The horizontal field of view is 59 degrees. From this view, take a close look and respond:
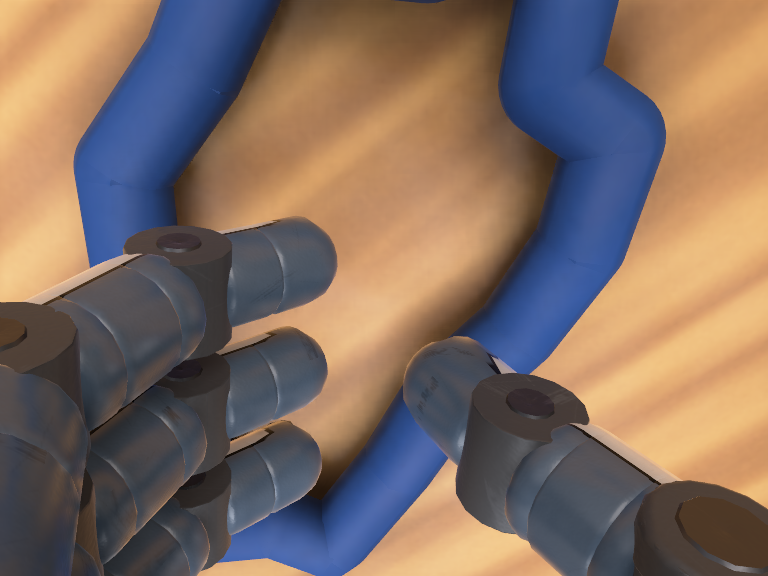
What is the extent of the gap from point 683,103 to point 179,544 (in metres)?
0.15

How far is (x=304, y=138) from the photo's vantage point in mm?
168

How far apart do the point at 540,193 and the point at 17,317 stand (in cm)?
13.1

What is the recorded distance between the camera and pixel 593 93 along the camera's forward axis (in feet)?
0.46

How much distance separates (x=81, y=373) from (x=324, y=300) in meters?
0.11

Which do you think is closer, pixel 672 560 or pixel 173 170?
pixel 672 560

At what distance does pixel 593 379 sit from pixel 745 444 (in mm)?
57

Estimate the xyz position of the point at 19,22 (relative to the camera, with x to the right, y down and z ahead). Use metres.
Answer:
(-0.084, -0.061, 0.155)

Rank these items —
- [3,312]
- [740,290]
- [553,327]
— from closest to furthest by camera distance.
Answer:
[3,312] < [553,327] < [740,290]

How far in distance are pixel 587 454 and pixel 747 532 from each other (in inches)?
0.88

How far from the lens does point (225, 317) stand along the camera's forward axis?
0.349 feet

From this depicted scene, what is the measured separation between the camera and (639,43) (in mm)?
159

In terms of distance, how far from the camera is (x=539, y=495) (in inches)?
3.95

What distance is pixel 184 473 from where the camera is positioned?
0.10m

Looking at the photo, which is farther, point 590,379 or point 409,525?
point 409,525

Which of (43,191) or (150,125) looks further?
(43,191)

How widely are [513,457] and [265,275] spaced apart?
0.159 feet

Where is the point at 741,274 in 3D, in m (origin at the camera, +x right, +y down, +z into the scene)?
(0.099, -0.004, 0.186)

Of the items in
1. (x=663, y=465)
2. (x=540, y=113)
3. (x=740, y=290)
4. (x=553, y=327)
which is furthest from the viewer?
(x=663, y=465)

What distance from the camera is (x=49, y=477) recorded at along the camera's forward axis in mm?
61

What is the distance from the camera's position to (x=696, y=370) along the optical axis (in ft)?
0.66

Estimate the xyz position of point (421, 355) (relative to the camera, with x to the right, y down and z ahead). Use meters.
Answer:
(0.007, 0.013, 0.128)

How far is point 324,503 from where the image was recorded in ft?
0.67
